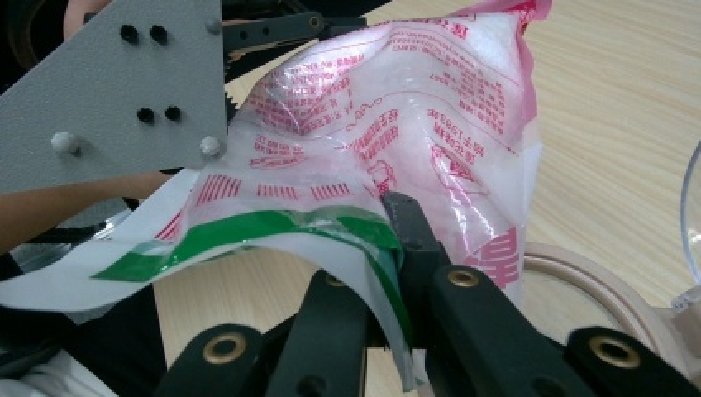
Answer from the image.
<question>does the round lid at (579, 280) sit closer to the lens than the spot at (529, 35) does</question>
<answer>Yes.</answer>
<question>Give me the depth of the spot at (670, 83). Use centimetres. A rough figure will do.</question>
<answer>29 cm.</answer>
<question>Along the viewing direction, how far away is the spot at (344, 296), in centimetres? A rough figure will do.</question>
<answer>7 cm.</answer>
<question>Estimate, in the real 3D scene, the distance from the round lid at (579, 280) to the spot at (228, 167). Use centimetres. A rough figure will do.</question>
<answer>13 cm.</answer>
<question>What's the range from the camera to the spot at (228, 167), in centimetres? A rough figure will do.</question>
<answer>11 cm.</answer>
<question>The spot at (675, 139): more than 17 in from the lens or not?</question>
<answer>No.</answer>
